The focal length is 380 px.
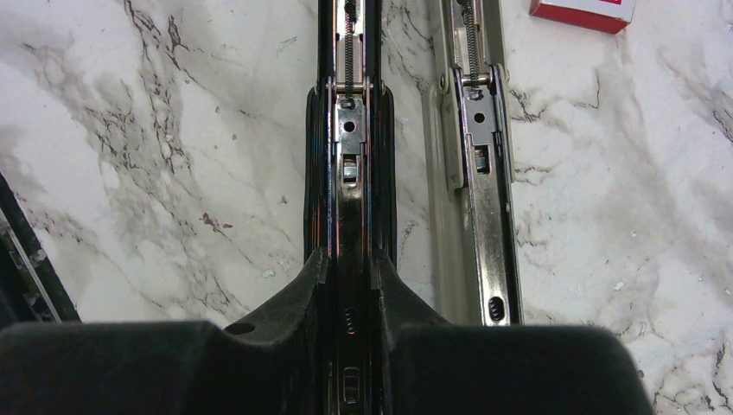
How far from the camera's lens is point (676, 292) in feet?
0.54

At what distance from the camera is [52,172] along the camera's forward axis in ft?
0.56

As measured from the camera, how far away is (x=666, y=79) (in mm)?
164

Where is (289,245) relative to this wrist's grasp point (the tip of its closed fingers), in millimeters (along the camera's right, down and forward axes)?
(-30, -3, 18)

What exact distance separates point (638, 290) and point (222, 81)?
207 millimetres

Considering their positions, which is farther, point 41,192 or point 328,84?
point 41,192

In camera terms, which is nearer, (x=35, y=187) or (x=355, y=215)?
(x=355, y=215)

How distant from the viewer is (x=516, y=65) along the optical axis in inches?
6.53

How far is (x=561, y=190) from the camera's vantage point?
165 mm

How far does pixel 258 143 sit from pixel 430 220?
8.4 centimetres

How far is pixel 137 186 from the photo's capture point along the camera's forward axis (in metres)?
0.17

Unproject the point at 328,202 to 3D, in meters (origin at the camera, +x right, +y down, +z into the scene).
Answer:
(-0.014, -0.002, 0.133)

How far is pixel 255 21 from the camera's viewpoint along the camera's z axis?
169mm

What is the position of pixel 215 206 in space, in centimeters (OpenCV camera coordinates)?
(-6.9, -0.2, 16.8)

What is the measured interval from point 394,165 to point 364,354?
72 mm

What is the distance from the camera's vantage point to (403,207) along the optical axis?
166 millimetres

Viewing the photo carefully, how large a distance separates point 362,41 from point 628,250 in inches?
5.67

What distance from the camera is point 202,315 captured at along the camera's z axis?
0.17 m

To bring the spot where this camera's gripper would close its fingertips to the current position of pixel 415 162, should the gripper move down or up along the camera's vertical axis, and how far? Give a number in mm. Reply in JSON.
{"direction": "up", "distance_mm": 40}

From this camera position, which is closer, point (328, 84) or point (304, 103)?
point (328, 84)

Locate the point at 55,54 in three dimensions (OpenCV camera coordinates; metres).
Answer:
(-0.144, -0.072, 0.171)

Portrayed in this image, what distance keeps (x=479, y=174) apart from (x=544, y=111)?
5.3cm

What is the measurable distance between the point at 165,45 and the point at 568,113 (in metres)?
0.18

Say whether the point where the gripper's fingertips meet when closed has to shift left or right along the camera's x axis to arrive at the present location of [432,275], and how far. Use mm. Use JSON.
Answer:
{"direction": "right", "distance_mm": 33}

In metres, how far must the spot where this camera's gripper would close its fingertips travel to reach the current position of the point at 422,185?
0.04
